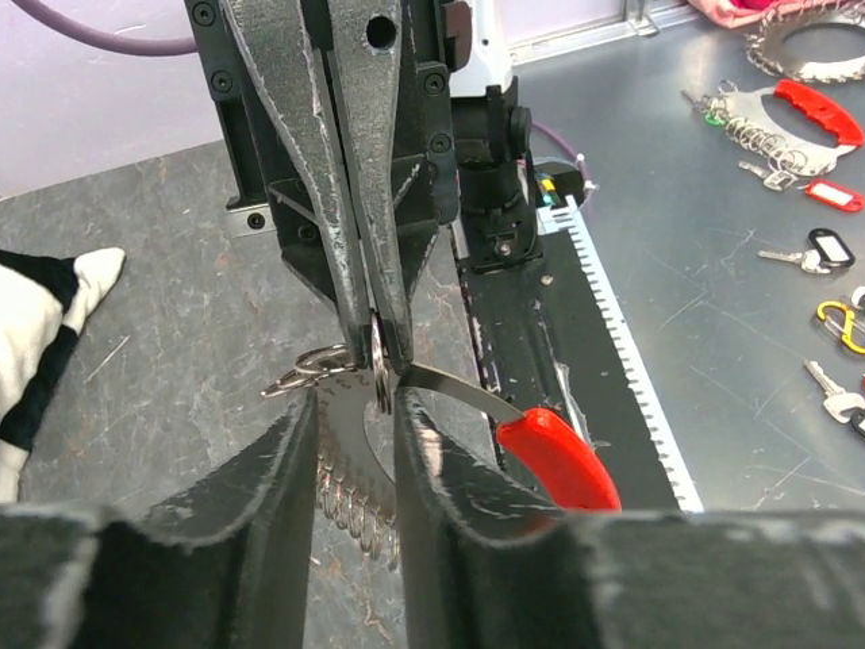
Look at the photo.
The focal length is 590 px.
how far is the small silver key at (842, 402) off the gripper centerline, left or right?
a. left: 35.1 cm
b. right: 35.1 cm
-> b
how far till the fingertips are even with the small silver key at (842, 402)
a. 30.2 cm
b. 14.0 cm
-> b
